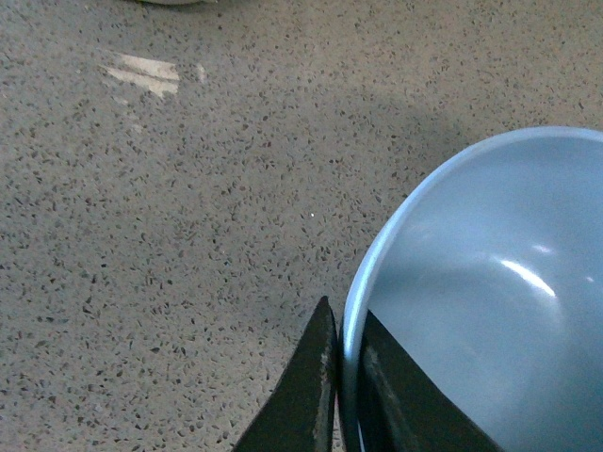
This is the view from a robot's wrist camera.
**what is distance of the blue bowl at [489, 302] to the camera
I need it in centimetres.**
~13.7 cm.

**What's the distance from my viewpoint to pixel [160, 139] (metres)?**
~0.176 m.

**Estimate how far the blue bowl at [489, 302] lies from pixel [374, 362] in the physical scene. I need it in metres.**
~0.083 m.

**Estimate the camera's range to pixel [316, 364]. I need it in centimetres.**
~7.3 cm.

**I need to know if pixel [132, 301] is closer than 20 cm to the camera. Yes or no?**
Yes.

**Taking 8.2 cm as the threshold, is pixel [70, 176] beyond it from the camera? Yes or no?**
Yes.

